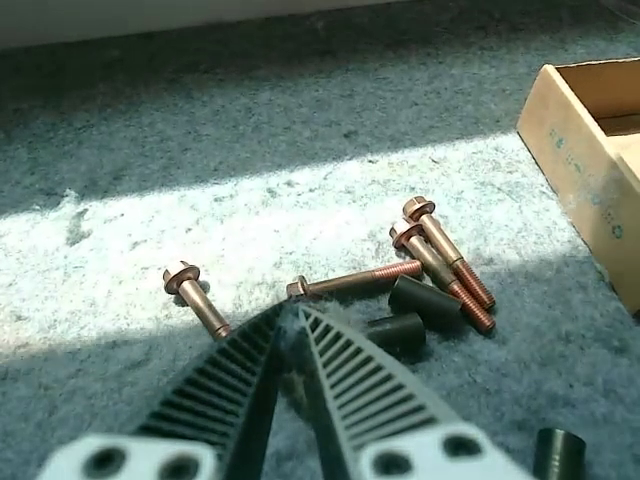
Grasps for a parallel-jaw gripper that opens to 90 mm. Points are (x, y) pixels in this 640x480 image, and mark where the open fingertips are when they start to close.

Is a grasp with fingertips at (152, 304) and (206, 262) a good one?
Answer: Yes

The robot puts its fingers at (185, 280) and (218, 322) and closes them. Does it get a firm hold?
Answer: No

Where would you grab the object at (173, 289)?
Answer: [[171, 325], [226, 279]]

